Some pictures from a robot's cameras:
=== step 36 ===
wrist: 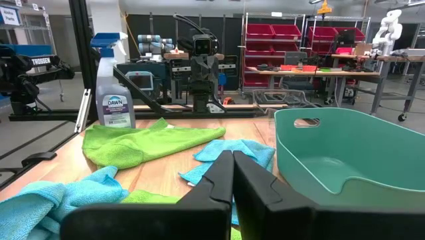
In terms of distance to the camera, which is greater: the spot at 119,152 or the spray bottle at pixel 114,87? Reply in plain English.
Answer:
The spray bottle at pixel 114,87.
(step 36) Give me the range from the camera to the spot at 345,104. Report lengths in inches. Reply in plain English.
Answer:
Estimated at 138.0 in.
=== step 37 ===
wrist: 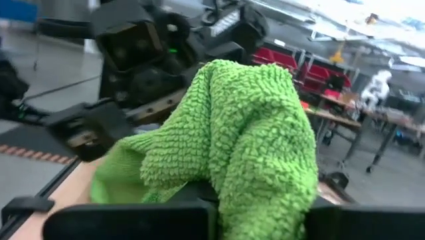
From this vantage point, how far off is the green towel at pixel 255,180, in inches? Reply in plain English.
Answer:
Looks like 2.3 in.
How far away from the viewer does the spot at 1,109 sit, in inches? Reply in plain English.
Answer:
Maybe 21.2 in.
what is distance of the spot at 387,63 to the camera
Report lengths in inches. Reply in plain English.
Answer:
161.4 in.
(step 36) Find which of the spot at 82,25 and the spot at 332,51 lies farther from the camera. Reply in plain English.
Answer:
the spot at 332,51
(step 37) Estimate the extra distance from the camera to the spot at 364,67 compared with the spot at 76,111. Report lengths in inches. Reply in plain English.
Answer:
Just about 157.2 in.
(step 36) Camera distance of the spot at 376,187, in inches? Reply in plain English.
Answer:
The camera is 8.4 in from the spot at 376,187.
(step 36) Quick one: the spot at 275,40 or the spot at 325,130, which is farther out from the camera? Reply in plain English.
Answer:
It's the spot at 275,40.
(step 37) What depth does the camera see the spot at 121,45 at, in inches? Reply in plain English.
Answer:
Its depth is about 6.9 in.
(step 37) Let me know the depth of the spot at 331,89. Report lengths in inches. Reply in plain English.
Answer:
Close to 153.7 in.
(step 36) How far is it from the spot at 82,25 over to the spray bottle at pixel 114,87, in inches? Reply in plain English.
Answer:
It's about 9.1 in.
